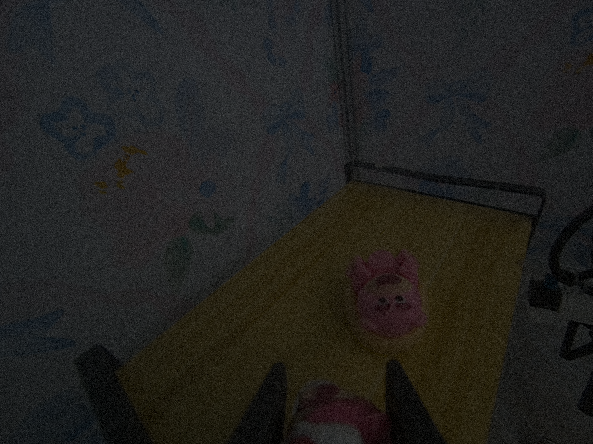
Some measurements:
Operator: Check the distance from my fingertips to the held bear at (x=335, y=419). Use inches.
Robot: 1.3 in
